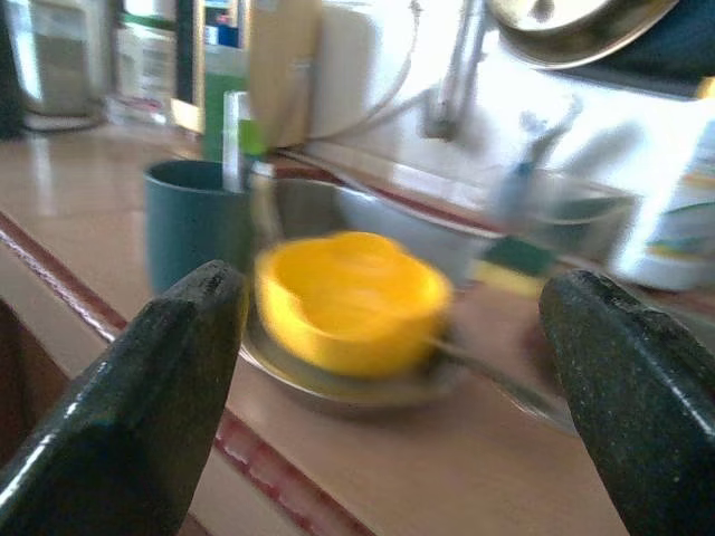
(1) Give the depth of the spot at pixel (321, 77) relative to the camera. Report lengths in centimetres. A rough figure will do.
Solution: Its depth is about 83 centimetres.
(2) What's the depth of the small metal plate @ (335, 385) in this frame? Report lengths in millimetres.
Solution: Roughly 221 millimetres from the viewpoint.
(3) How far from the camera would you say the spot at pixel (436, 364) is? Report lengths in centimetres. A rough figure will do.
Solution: It's roughly 25 centimetres from the lens.
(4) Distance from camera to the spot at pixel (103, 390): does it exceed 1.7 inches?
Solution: yes
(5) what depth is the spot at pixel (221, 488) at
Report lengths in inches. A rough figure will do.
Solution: Roughly 8 inches.
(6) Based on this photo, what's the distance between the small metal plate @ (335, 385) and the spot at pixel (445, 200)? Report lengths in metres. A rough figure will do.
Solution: Estimated: 0.55 metres.
